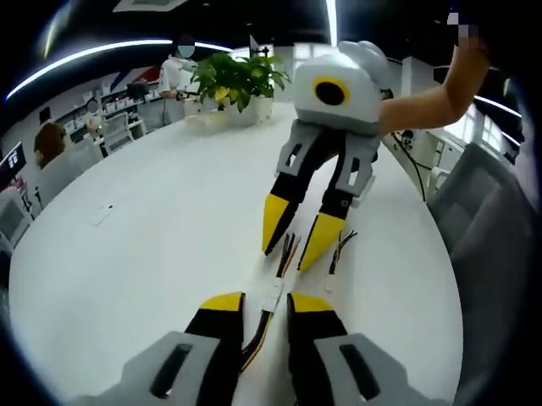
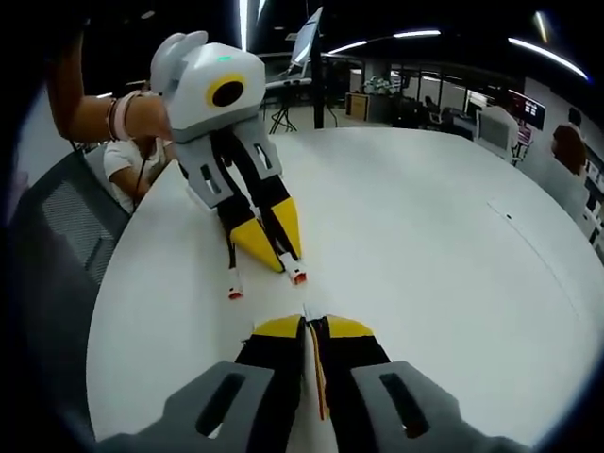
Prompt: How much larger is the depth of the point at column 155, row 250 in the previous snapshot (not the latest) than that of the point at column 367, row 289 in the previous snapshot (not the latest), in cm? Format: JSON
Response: {"estimate_cm": 3.9}

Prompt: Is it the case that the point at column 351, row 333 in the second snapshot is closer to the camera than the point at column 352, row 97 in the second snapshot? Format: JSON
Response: {"estimate": true}

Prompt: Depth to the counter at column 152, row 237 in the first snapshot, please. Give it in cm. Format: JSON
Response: {"estimate_cm": 20.0}

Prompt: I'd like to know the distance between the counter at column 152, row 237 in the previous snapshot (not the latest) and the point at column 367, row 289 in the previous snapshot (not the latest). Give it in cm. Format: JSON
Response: {"estimate_cm": 26.1}

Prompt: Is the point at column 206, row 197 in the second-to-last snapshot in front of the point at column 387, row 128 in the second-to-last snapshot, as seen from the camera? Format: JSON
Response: {"estimate": false}

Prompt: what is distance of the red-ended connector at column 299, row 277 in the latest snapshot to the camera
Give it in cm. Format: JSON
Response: {"estimate_cm": 15.2}

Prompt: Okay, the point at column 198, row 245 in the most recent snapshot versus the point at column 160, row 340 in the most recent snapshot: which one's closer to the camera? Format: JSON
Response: {"estimate": "point at column 160, row 340 in the most recent snapshot"}

